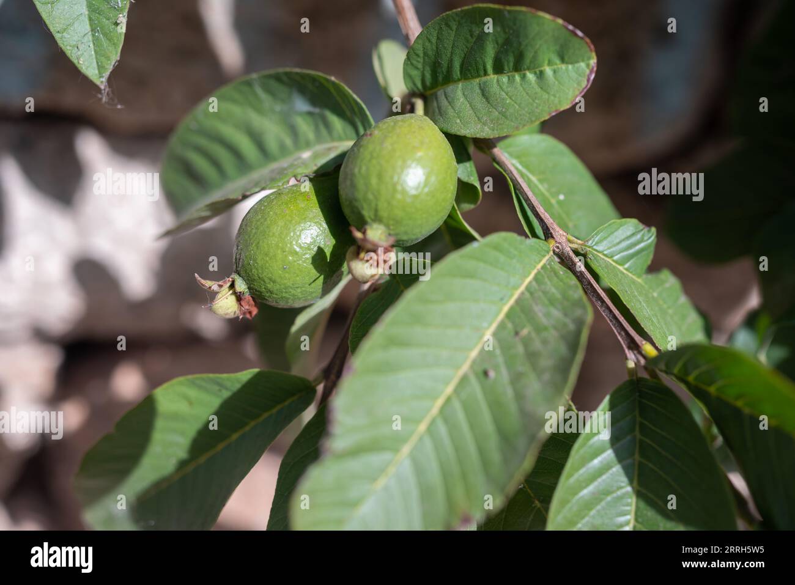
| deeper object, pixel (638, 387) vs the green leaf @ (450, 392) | Pixel (638, 387). |
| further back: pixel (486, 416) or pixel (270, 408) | Pixel (270, 408). |
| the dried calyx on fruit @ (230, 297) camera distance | 24.6 cm. |
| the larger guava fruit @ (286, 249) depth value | 23.2 cm. |
